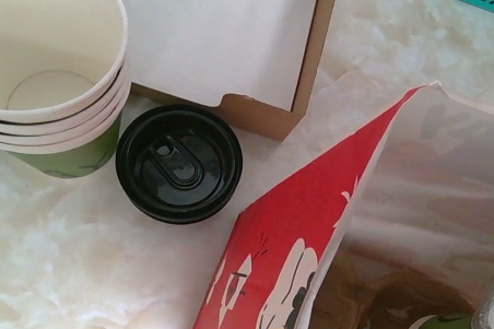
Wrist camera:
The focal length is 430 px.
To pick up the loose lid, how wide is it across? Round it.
Close to 0.09 m.

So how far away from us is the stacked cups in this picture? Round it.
Depth: 0.25 m.

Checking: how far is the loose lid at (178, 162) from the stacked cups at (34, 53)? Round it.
The distance is about 0.12 m.

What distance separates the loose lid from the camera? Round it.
Roughly 0.33 m from the viewpoint.

